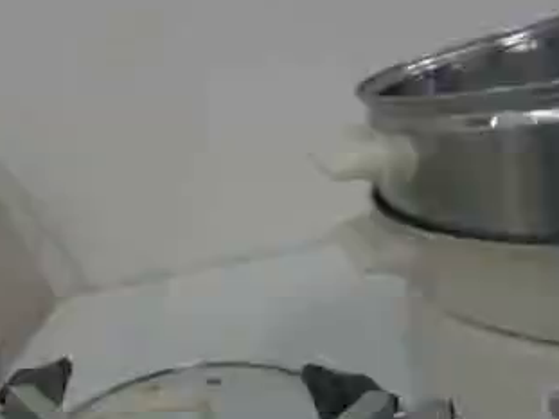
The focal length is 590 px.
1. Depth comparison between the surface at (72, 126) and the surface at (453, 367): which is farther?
the surface at (72, 126)
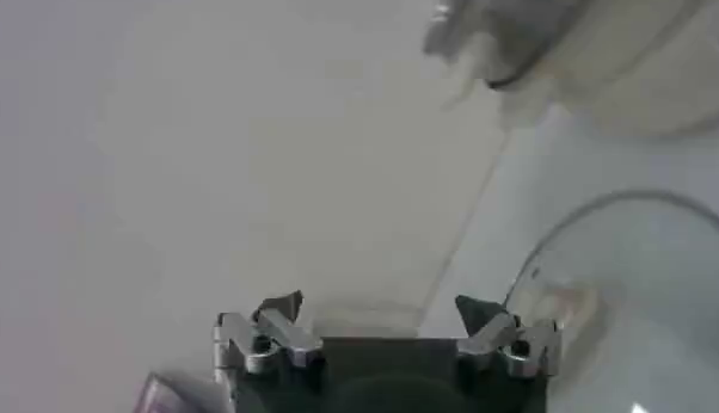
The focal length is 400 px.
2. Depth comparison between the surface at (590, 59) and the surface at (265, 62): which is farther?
the surface at (265, 62)
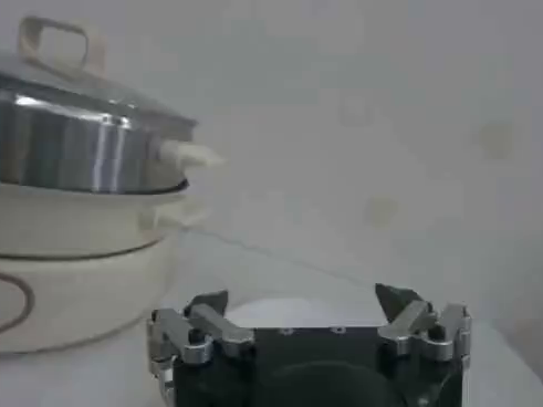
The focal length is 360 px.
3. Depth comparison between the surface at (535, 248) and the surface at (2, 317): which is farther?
the surface at (535, 248)
